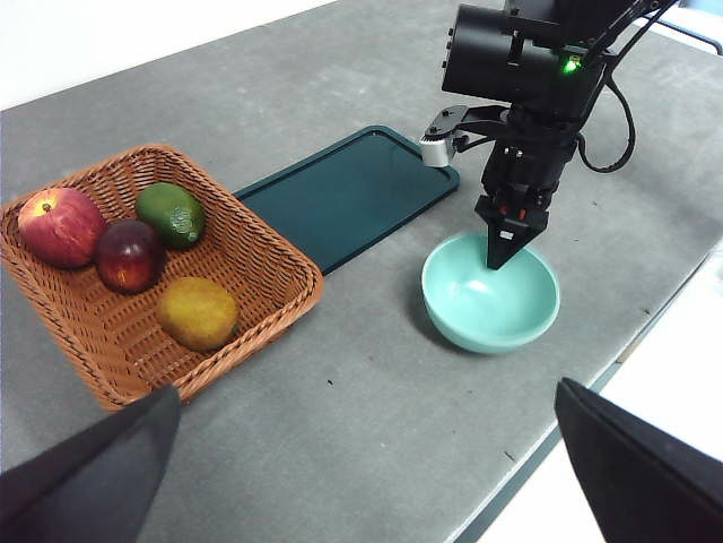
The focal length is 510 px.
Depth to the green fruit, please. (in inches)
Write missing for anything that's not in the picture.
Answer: The depth of the green fruit is 19.6 inches.
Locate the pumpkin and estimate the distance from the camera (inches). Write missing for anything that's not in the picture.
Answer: missing
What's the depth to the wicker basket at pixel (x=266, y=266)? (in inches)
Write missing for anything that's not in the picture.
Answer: From the look of it, the wicker basket at pixel (x=266, y=266) is 19.1 inches from the camera.
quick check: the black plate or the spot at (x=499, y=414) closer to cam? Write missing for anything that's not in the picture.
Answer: Measured from the camera, the closer of the black plate and the spot at (x=499, y=414) is the spot at (x=499, y=414).
